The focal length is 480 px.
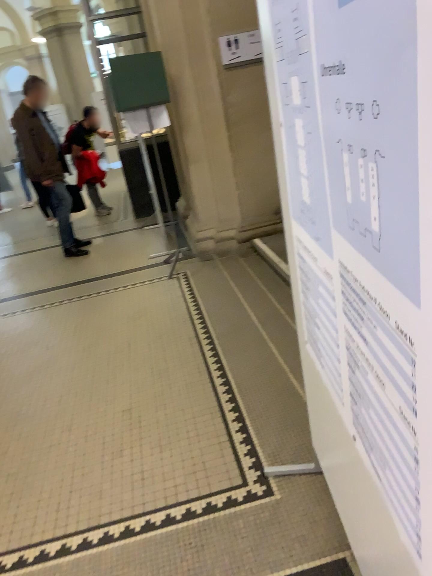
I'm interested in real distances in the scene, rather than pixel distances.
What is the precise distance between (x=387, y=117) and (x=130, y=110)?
3800mm

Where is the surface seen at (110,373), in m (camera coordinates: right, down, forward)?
(-0.64, 0.53, 2.89)

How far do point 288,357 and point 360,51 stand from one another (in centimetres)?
226

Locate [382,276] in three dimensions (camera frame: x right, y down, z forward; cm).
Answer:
(23, -1, 67)

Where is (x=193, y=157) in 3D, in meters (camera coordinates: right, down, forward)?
(-0.22, -1.19, 4.43)

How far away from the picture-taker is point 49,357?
3242mm

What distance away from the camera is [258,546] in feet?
5.35

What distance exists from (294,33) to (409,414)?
71cm

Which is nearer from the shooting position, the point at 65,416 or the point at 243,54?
the point at 65,416

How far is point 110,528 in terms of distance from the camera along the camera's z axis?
1.82 meters

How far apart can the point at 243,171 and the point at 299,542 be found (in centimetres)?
323

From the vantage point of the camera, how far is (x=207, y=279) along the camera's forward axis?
4059 mm

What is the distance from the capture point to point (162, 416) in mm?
2408

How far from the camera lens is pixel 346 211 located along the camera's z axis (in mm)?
793

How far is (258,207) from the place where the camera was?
437 centimetres

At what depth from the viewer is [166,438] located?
2.24m

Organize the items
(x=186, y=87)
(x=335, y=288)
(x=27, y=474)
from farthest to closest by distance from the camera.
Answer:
(x=186, y=87) > (x=27, y=474) > (x=335, y=288)

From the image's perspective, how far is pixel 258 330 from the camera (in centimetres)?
306

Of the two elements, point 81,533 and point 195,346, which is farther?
point 195,346

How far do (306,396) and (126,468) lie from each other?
92cm

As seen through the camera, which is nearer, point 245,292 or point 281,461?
point 281,461

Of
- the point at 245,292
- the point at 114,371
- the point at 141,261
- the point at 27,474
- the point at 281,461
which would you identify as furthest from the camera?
the point at 141,261

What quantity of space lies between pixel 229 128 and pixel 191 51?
0.69 meters
